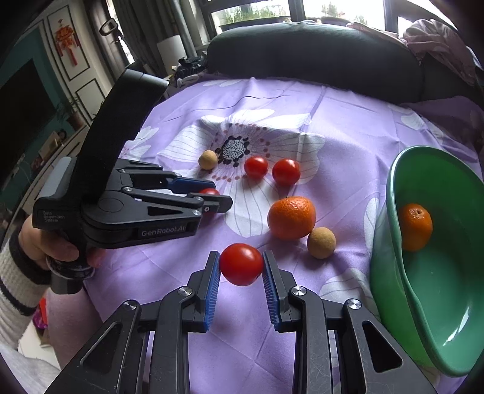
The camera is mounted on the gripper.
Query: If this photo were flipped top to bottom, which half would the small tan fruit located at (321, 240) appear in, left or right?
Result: right
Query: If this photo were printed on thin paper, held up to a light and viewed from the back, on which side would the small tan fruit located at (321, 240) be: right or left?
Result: left
